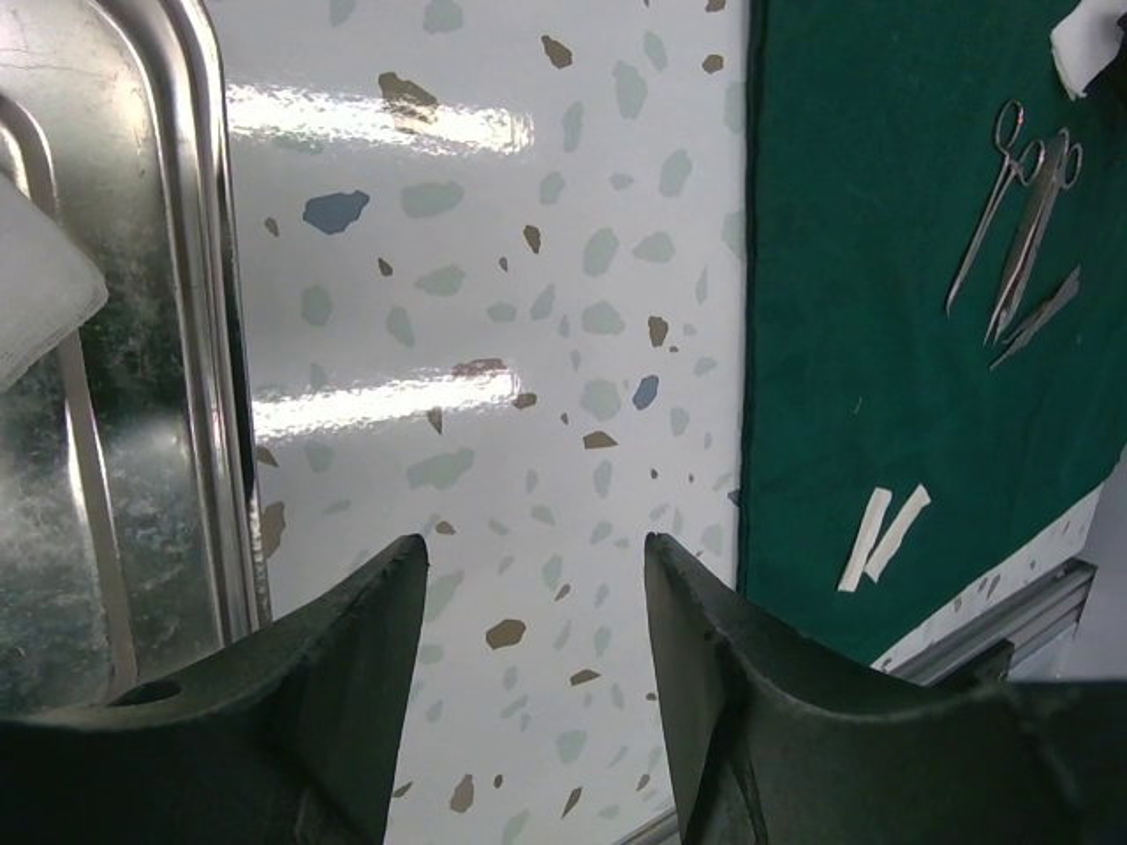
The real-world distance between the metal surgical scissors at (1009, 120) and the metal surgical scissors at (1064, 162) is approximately 8 centimeters.
